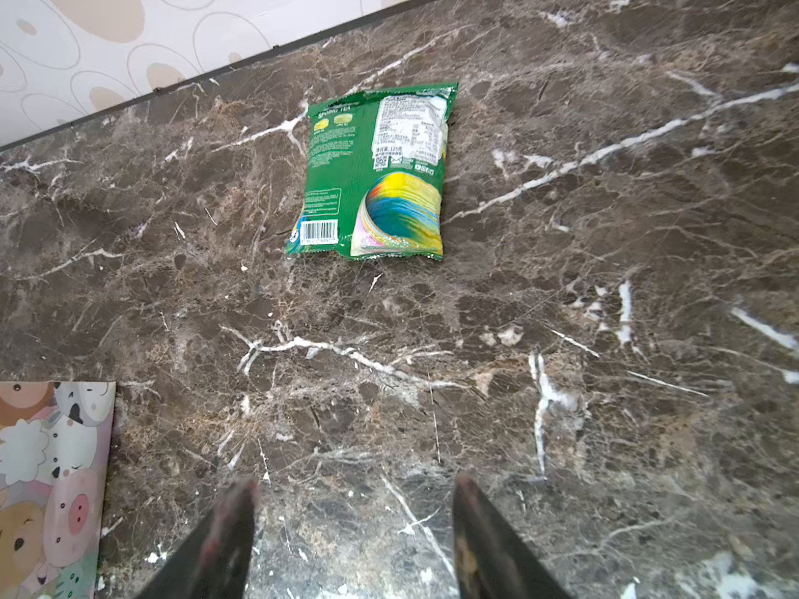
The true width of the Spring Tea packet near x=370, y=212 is 11.7cm.
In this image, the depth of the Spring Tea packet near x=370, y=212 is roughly 26.7cm.
